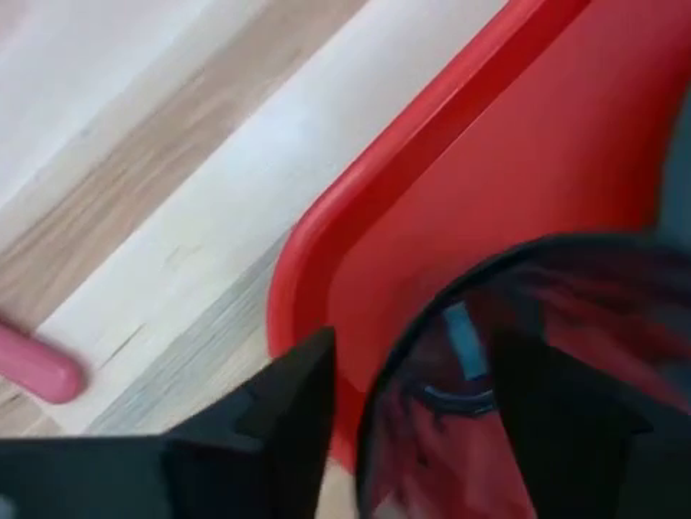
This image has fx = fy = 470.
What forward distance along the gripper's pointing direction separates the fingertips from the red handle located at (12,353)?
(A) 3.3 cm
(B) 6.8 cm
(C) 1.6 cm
B
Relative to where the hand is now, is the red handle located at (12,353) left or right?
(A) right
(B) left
B
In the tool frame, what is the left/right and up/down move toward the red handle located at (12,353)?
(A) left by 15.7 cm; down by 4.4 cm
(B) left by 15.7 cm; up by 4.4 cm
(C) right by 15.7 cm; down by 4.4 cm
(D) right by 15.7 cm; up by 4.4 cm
A
